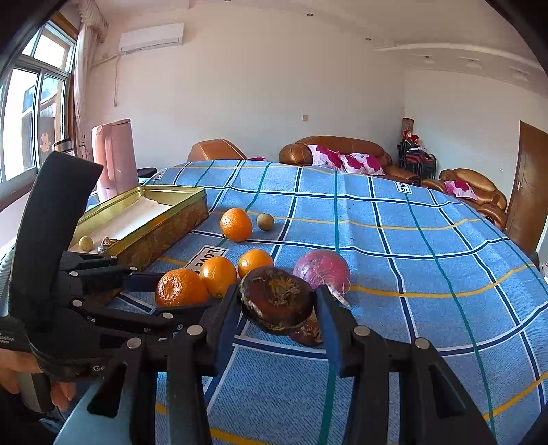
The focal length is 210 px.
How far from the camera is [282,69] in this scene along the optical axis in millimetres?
2165

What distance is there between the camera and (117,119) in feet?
5.415

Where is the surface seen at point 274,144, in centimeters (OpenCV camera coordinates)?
(-2.3, -123.4, 265.5)

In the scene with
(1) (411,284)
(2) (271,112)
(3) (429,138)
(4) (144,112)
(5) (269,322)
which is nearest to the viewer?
(5) (269,322)

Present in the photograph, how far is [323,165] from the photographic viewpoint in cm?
231.5

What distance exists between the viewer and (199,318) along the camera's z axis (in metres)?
0.143

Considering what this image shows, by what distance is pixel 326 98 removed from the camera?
2.598m

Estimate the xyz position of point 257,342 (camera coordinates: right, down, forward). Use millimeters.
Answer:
(-15, 84, 151)

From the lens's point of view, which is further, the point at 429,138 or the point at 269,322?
the point at 429,138

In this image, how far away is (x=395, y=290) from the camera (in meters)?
0.198

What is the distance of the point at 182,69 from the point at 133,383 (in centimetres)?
281.1

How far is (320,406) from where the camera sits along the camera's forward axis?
0.101 m

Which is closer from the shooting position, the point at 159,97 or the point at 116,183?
the point at 116,183

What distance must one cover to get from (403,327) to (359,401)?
0.153m

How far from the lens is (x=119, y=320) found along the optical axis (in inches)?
3.43

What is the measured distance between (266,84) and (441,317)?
291.4 centimetres

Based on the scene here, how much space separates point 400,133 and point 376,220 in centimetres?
444.8
